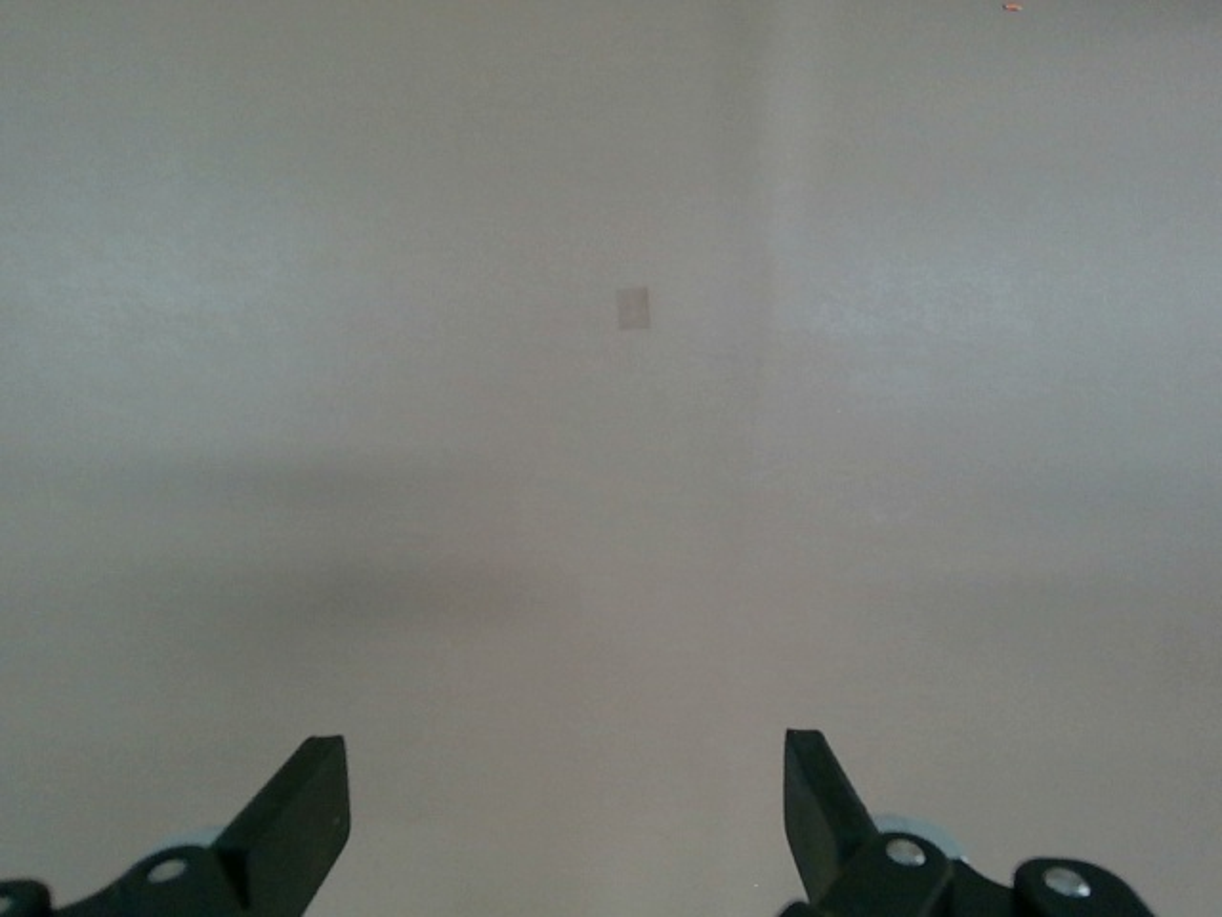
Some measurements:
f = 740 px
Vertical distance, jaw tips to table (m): 0.387
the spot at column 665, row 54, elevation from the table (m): 0.000
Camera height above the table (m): 0.539
